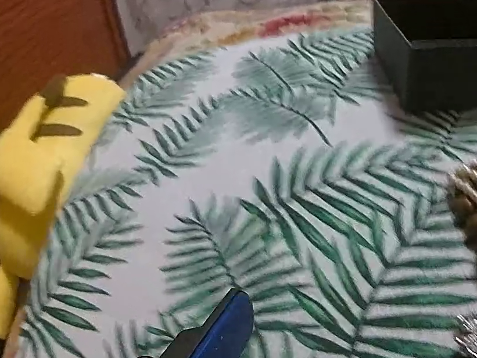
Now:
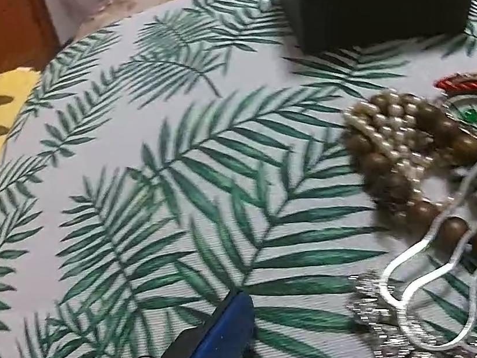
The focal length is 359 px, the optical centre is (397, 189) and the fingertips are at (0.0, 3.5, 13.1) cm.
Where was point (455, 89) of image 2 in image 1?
out of view
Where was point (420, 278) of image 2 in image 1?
out of view
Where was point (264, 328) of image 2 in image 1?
[379, 354]
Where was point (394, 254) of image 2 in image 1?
out of view
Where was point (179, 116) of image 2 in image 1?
[290, 158]
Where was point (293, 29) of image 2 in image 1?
[394, 88]
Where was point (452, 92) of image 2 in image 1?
out of view
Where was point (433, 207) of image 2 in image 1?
out of view
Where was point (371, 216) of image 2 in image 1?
[472, 268]
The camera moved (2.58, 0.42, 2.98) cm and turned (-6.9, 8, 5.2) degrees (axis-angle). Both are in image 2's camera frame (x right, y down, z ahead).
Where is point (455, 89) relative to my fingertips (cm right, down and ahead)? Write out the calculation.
Same point in image 1: out of view, so can't triangulate
Depth ≈ 17.8 cm
Right of the camera ≈ 3.0 cm
Down from the camera ≈ -5.2 cm
From the fingertips = (right, down, depth) - fingertips = (3.0, -5.2, 17.8) - (0.0, 3.5, 13.1) = (3.0, -8.7, 4.7) cm
Between the fingers? no
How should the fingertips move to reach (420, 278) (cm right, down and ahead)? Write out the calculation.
Same point in image 1: out of view, so can't triangulate
Depth ≈ 13.3 cm
Right of the camera = (x - centre x) * depth / focal length = (420 - 397) * 13.3 / 359 = 0.9 cm
Down from the camera = (y - centre y) * depth / focal length = (278 - 189) * 13.3 / 359 = 3.3 cm
From the fingertips = (right, down, depth) - fingertips = (0.9, 3.3, 13.3) - (0.0, 3.5, 13.1) = (0.9, -0.2, 0.2) cm
Between the fingers? yes
